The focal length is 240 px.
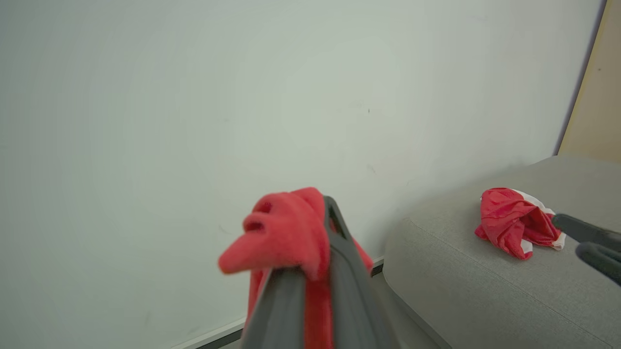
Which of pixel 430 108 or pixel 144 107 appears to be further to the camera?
pixel 430 108

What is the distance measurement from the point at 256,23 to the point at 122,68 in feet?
0.79

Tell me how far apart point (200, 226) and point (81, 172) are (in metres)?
0.23

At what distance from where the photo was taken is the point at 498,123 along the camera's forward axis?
92.2cm

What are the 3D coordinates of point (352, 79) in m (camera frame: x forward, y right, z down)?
(0.565, 0.101, -0.253)

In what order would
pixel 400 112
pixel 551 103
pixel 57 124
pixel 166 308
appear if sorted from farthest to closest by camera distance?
1. pixel 551 103
2. pixel 400 112
3. pixel 166 308
4. pixel 57 124

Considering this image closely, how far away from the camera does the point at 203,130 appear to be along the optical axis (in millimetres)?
456

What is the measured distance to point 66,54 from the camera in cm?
33.0

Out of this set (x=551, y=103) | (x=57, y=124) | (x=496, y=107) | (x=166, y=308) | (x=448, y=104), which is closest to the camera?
(x=57, y=124)

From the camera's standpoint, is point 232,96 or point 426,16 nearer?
point 232,96

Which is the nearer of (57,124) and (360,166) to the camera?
(57,124)

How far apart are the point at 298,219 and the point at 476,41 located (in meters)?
0.94

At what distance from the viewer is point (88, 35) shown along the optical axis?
335 millimetres

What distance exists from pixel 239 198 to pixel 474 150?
0.90 metres

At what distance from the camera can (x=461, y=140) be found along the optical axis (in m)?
0.85

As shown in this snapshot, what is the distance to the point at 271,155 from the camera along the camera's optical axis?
0.54 m

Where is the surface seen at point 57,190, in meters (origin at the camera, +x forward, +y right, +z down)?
(0.379, -0.428, 0.009)

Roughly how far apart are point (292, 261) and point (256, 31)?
1.610 feet

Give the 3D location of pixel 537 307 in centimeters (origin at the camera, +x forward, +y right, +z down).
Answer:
(39.1, 39.7, 21.6)

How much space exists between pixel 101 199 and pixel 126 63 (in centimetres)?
24.2

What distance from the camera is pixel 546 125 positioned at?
1.14 m

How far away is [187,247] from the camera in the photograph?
1.702 feet

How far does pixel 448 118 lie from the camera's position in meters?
0.77
